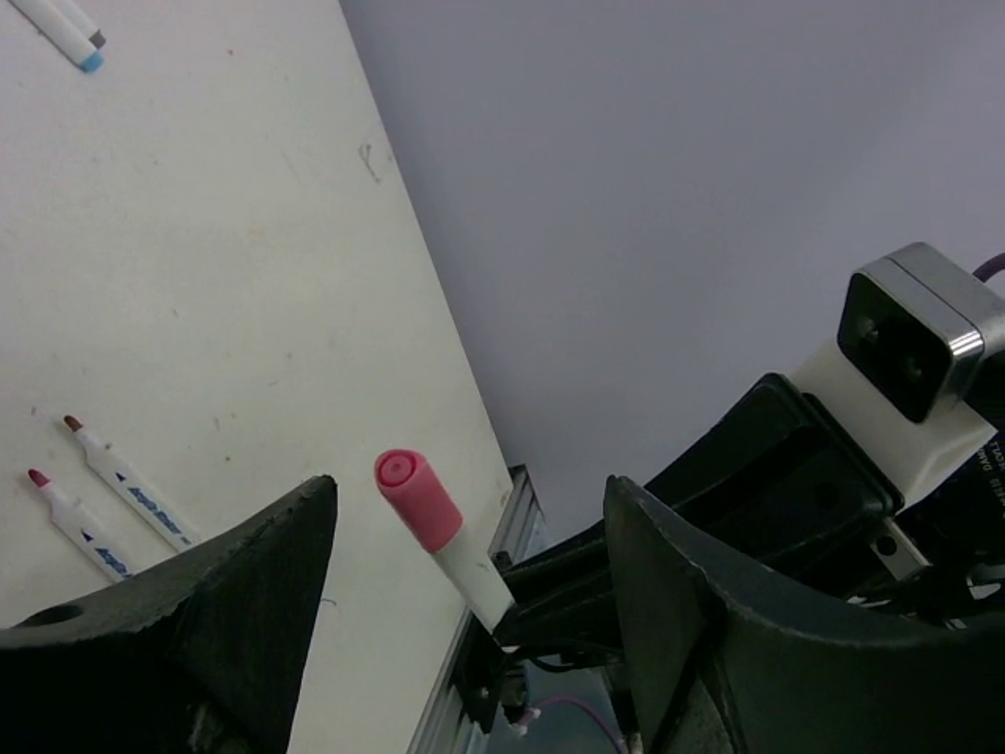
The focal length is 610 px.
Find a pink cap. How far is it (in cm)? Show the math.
Position in the image: (405, 479)
Endpoints: (397, 512), (438, 480)
Size in pixels = sqrt((438 - 397)^2 + (512 - 480)^2) = 52 px
Actual size ≈ 1.3 cm
Distance = focal length * actual size / size in pixels = 610 * 1.3 / 52 = 15.2 cm
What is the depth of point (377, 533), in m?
0.475
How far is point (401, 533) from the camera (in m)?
0.508
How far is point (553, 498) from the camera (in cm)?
88.6
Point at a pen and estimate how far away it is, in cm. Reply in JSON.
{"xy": [102, 459], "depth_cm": 26.4}
